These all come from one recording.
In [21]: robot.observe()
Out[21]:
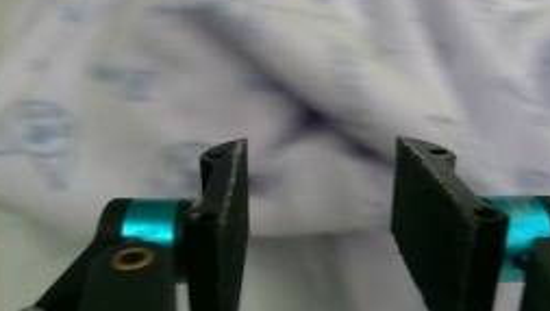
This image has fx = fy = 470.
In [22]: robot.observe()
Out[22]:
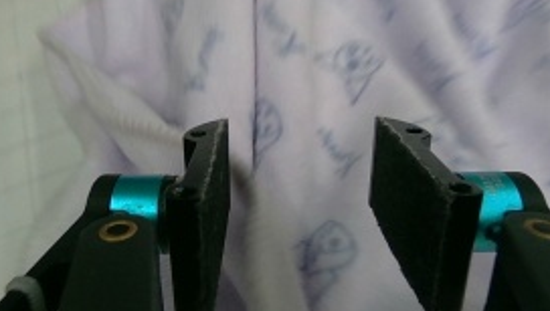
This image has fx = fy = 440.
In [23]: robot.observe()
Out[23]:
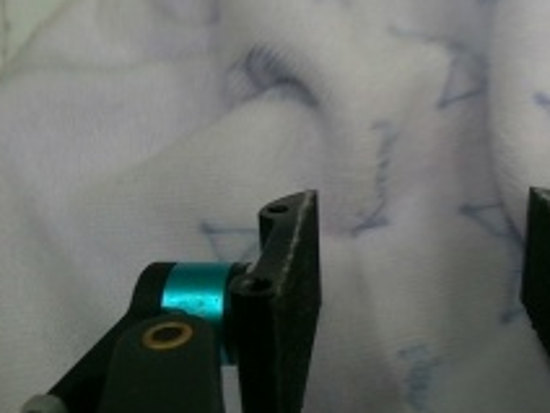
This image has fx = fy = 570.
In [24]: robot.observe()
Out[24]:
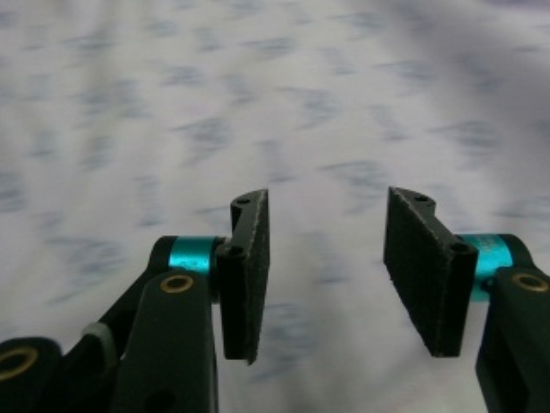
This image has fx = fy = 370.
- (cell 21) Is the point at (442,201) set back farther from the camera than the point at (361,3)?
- no
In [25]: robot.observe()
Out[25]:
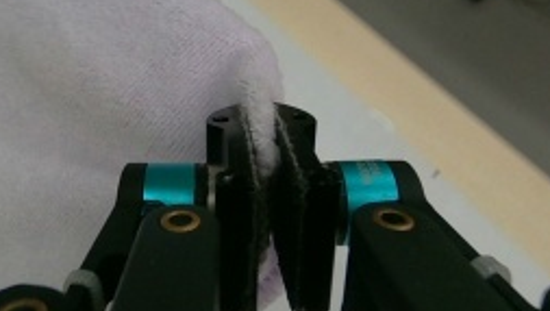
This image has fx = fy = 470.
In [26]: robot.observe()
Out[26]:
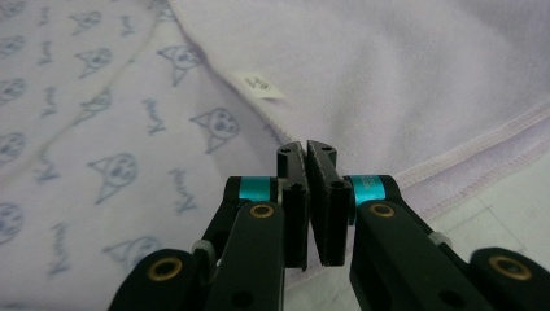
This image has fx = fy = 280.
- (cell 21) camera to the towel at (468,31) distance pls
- 9 inches
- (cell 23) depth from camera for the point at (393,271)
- 4 inches
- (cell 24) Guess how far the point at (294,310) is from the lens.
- 6 inches
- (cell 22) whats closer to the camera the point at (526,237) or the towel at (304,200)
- the point at (526,237)
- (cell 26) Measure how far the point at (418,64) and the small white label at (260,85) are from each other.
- 4 inches
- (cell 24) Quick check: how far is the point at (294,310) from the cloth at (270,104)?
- 4 inches
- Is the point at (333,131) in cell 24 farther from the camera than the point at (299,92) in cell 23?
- yes
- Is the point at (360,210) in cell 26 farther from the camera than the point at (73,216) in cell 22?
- no
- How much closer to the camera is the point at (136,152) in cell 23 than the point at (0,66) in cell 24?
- 4 inches
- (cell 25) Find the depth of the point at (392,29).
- 50 inches
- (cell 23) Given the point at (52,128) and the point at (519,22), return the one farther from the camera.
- the point at (52,128)
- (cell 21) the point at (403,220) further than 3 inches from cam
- yes
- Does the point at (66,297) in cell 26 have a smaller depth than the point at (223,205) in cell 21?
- no
